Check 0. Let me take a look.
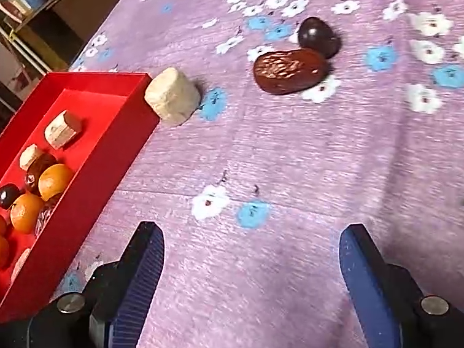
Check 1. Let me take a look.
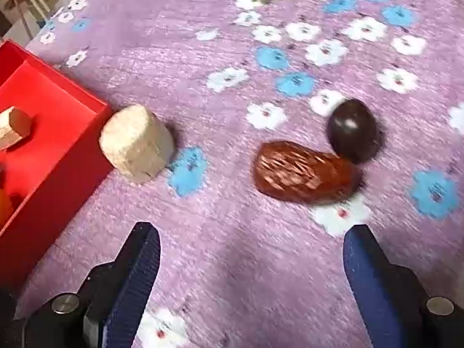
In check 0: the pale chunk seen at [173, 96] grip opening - 34 mm
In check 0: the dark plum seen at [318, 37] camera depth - 226 mm
